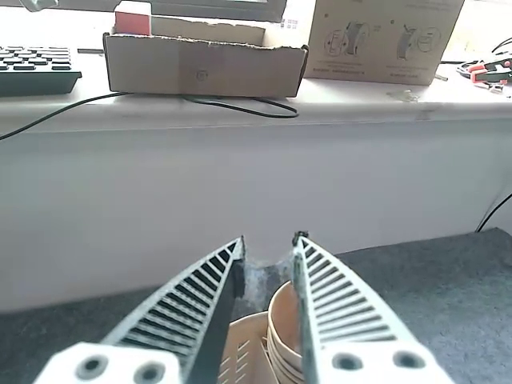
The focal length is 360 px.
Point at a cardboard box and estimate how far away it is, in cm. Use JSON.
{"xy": [203, 61], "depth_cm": 33.0}
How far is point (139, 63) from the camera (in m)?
0.32
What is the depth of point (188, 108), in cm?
34.7
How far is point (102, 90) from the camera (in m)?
0.34
